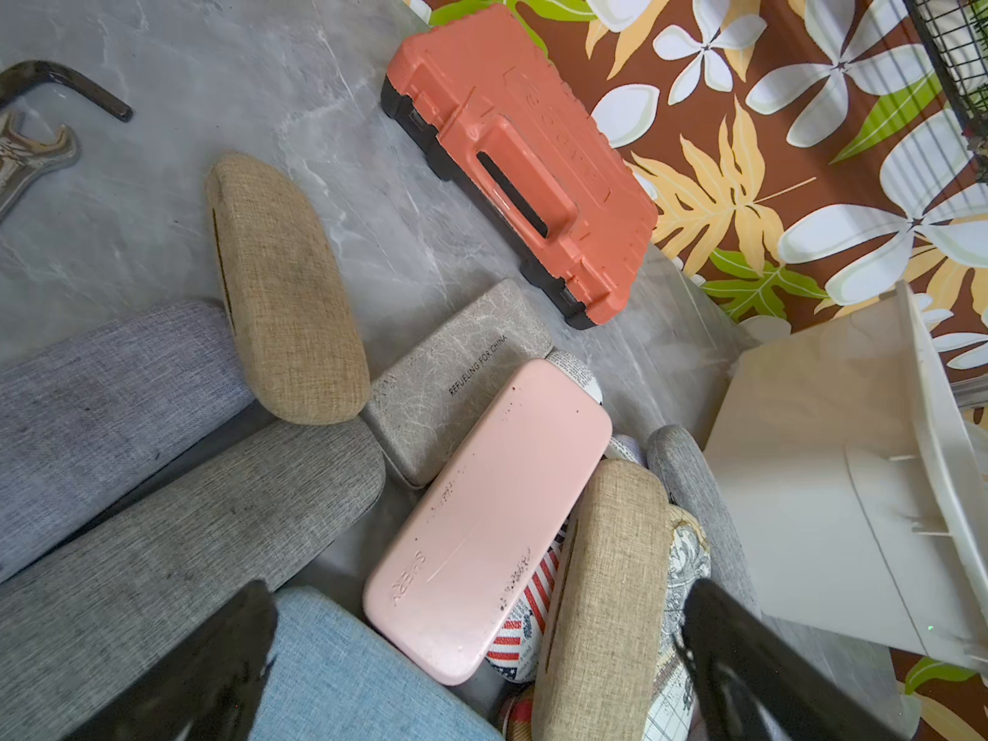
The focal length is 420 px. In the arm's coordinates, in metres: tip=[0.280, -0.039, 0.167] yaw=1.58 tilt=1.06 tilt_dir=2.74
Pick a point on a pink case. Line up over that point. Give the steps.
Pink case: at (445, 584)
Going straight down, the gripper lands at: (316, 597)
Error right in the image: about 0.060 m
Error up in the image: about 0.005 m
Image right, in the arm's axes = (cos(yaw), sin(yaw)) = (cos(1.58), sin(1.58)) = (-0.009, 1.000)
Image up, in the arm's axes = (-sin(yaw), cos(yaw)) = (-1.000, -0.009)
Move = error right * image right + error up * image up = 0.060 * (-0.009, 1.000) + 0.005 * (-1.000, -0.009) = (-0.006, 0.060) m
Goal = tip + move = (0.280, -0.039) + (-0.006, 0.060) = (0.274, 0.021) m
Distance to move = sqrt((-0.006)^2 + 0.060^2) = 0.060 m
Already lined up (within 0.02 m)? 0.060 >= 0.02, so no
